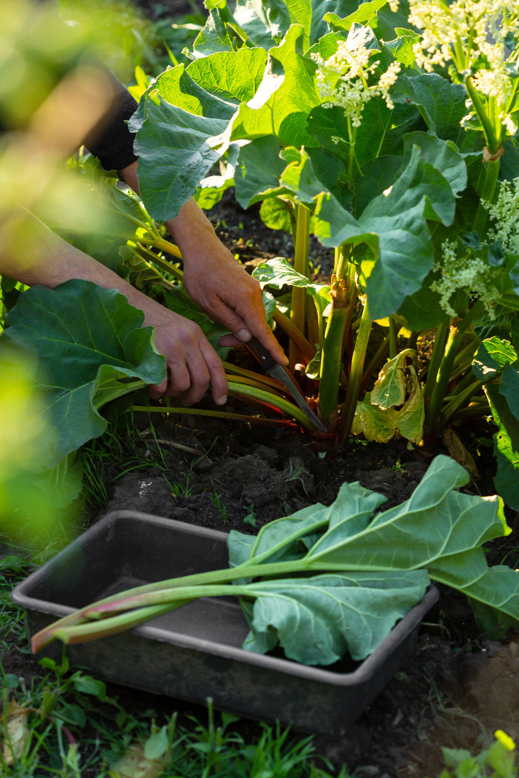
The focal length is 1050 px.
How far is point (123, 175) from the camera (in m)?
1.239
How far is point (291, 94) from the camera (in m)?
1.035
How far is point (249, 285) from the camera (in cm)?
112.0
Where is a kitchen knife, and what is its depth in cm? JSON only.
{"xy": [283, 380], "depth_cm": 115.4}
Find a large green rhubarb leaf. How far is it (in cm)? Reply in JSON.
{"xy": [376, 563], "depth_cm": 87.7}
